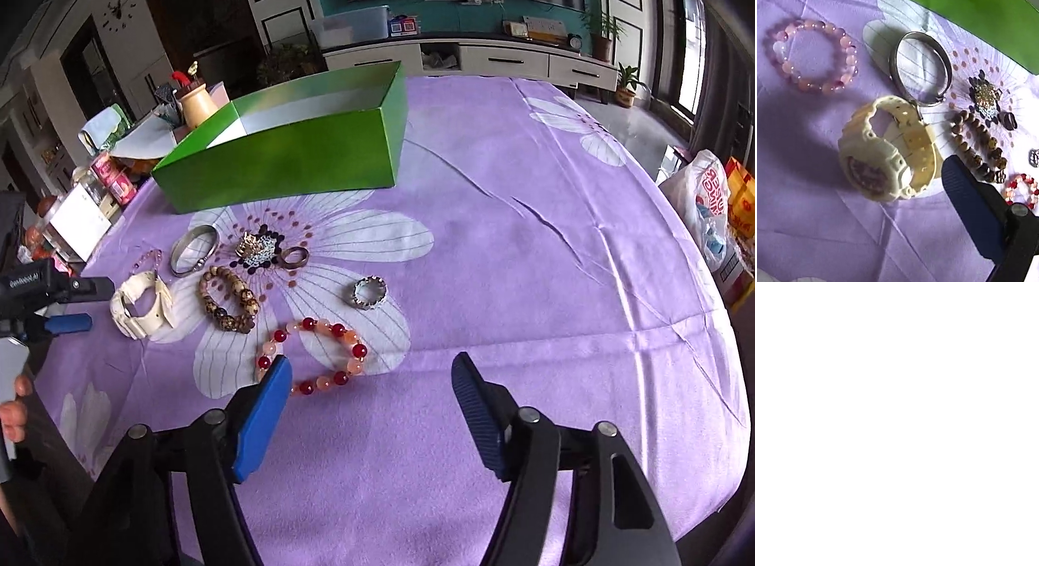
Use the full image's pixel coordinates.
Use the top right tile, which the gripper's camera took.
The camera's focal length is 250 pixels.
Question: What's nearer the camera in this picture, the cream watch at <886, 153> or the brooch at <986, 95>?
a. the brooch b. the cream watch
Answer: b

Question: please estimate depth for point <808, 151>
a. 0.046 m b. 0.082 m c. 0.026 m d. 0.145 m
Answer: d

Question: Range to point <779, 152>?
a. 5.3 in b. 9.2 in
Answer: a

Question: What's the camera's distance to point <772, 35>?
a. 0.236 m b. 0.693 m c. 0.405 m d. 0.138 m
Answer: d

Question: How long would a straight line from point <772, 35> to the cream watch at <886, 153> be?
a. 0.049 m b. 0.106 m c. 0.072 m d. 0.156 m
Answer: b

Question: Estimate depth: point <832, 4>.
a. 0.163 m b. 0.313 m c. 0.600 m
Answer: a

